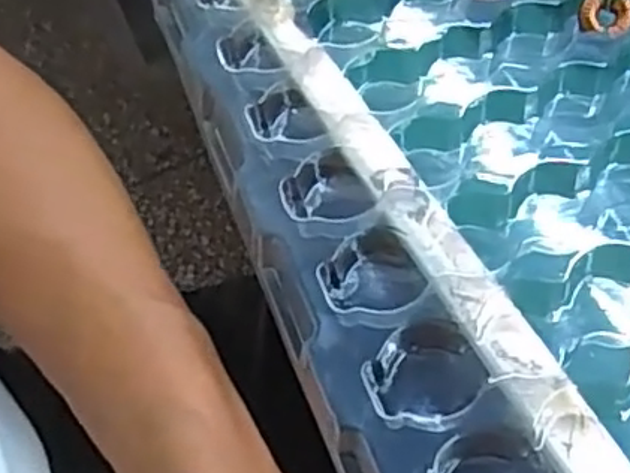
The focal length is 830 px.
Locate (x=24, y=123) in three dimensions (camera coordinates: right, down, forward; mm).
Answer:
(-122, -49, 364)

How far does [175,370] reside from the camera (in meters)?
0.312

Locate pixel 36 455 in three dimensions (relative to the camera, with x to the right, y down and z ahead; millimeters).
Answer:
(-112, 89, 360)

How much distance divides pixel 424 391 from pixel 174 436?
0.095 meters

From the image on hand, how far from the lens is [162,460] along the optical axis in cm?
30.3

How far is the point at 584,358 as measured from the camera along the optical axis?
0.843ft

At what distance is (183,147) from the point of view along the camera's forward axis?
1.233m

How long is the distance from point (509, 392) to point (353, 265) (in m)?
0.066

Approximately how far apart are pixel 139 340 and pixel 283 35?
5.34 inches

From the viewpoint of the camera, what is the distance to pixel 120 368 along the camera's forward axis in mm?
319

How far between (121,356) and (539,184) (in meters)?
0.165

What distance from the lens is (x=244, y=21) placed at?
34.8 cm

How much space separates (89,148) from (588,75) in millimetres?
212

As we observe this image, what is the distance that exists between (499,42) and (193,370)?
0.576 feet

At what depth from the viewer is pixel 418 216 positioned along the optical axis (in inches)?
11.48

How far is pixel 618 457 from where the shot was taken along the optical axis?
24.3 cm

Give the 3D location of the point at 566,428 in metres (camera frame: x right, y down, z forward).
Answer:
(0.077, 0.058, 0.251)

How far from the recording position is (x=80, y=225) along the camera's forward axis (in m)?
0.340
